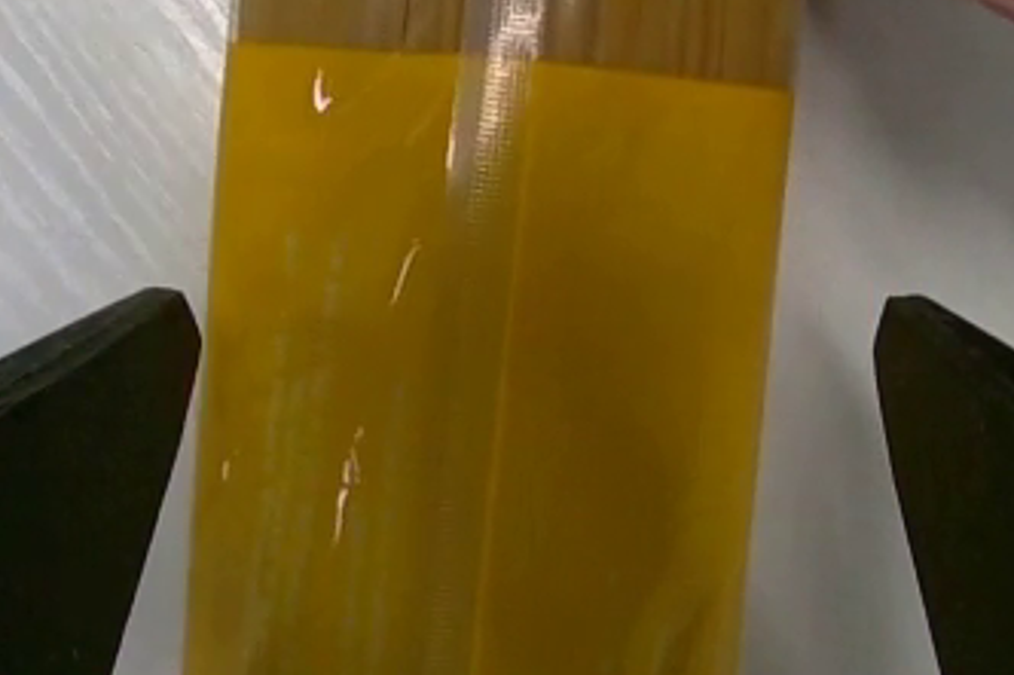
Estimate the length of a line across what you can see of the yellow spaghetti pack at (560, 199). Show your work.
Physical size ≈ 7.9 cm
Endpoints: (221, 167), (777, 221)
Apparent size = √((777 - 221)² + (221 - 167)²) = 559 px
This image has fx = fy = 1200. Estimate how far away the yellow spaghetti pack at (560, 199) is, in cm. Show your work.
Depth = focal length · physical size / apparent size = 1200 · 7.9 / 559 = 17.0 cm
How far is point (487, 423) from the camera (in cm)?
15.9
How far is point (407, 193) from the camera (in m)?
0.16
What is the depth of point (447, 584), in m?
0.16
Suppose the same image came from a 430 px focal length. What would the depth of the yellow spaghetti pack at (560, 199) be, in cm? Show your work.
Depth = focal length · physical size / apparent size = 430 · 7.9 / 559 = 6.1 cm
